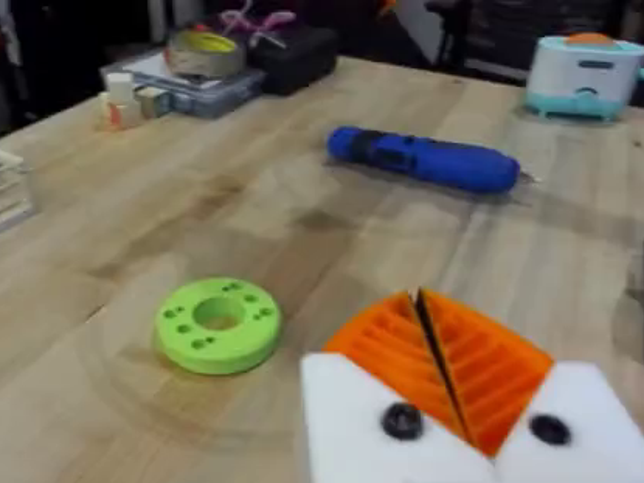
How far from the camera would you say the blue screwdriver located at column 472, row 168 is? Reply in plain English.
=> Measured from the camera, the blue screwdriver located at column 472, row 168 is 22.6 inches away.
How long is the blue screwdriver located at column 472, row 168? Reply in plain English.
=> Lengthwise, the blue screwdriver located at column 472, row 168 comes in at around 8.0 inches.
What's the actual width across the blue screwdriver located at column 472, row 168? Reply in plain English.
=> The estimated width of the blue screwdriver located at column 472, row 168 is 1.6 inches.
